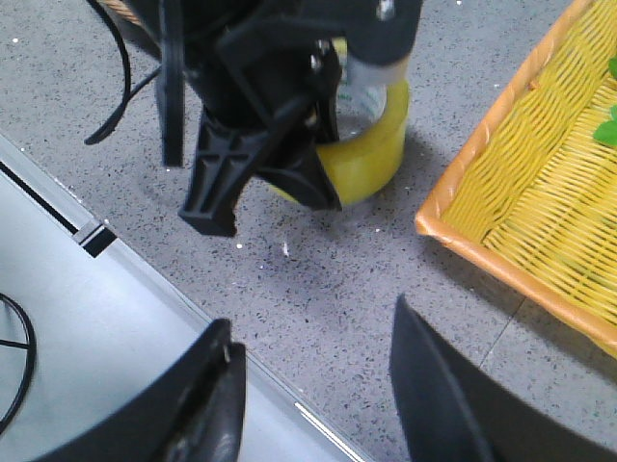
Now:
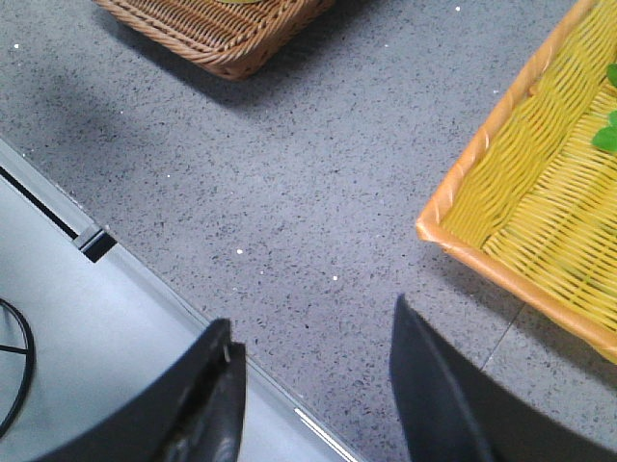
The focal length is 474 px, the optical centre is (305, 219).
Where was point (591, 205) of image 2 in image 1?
[592, 199]
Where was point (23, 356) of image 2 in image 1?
[24, 351]
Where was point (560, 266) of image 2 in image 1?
[561, 260]
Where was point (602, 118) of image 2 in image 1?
[603, 112]
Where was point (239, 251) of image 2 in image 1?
[239, 246]
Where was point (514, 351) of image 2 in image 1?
[514, 346]
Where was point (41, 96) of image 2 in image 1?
[40, 91]
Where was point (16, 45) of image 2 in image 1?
[15, 39]
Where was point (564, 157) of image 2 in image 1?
[565, 151]
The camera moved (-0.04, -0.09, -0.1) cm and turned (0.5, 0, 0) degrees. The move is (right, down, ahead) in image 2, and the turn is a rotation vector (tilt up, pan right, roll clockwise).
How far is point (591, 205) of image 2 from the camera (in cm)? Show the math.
Same point in image 1: (592, 199)
Lens distortion: small
Corrected for the turn = (592, 199) rotated by (-0.5, 0, 0) degrees = (592, 203)
Shift in y = 203 - 205 = -2 px, too small to triangulate
Depth ≈ 33.8 cm
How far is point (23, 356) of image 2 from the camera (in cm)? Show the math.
Same point in image 1: (24, 351)
Lens distortion: small
Corrected for the turn = (24, 351) rotated by (-0.5, 0, 0) degrees = (23, 355)
Shift in y = 355 - 356 = -1 px, too small to triangulate
Depth ≈ 119.1 cm
